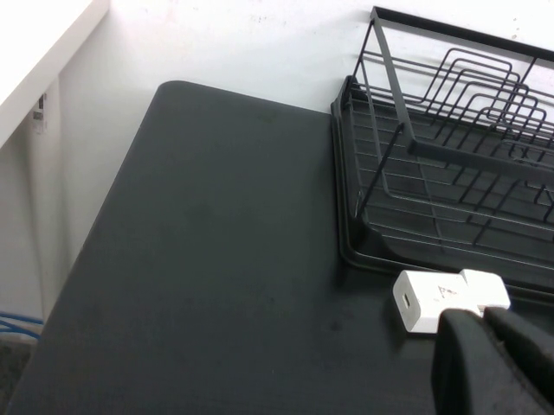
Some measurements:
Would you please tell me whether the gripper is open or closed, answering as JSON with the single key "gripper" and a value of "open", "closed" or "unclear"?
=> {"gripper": "unclear"}
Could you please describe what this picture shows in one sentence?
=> A black wire rack on a black tray sits on a dark surface against a white wall, with a white block-like object in front of it near the dark gripper fingers at the lower right.
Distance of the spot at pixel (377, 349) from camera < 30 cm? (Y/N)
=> N.
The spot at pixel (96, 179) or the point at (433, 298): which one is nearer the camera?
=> The point at (433, 298).
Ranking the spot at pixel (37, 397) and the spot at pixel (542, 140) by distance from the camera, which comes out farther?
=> The spot at pixel (542, 140).
